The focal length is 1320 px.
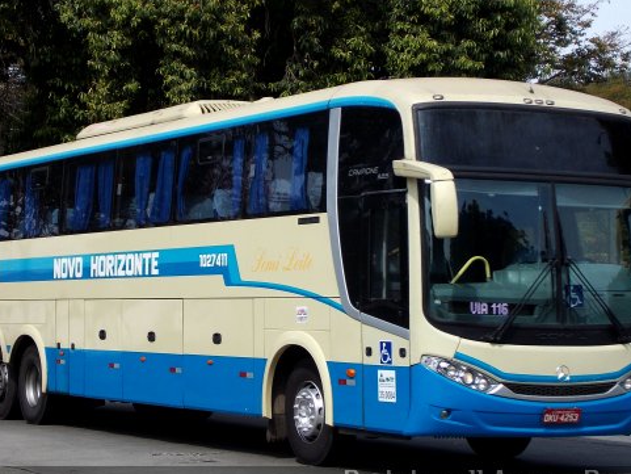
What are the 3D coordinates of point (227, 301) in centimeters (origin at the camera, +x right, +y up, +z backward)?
(-96, -70, -1437)

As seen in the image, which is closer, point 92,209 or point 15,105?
point 92,209

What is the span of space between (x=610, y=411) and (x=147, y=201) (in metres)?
6.51

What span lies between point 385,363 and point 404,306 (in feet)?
1.96

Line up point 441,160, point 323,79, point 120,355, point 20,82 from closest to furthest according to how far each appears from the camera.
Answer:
point 441,160
point 120,355
point 323,79
point 20,82

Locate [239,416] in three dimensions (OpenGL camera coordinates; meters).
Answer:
(-1.16, -2.74, -20.15)

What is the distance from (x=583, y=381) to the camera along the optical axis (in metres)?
11.7

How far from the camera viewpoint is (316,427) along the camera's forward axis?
42.3ft

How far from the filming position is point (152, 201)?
1577cm

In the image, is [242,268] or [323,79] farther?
[323,79]

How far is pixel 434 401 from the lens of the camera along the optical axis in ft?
37.1

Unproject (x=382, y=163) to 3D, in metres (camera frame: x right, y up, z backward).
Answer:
(0.61, 0.67, -12.10)

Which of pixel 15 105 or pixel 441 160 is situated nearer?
pixel 441 160

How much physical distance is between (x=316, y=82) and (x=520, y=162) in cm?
1322

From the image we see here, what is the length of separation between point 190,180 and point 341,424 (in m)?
3.96

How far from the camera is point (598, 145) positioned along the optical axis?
40.5 ft

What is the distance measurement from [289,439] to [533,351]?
3.01 metres

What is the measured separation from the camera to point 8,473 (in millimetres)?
12277

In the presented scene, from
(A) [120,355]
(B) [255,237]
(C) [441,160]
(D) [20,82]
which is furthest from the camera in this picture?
(D) [20,82]

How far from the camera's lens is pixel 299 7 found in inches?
963

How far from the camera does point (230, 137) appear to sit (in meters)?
14.5

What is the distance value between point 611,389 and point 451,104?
2937 mm

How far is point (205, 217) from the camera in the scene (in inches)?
580
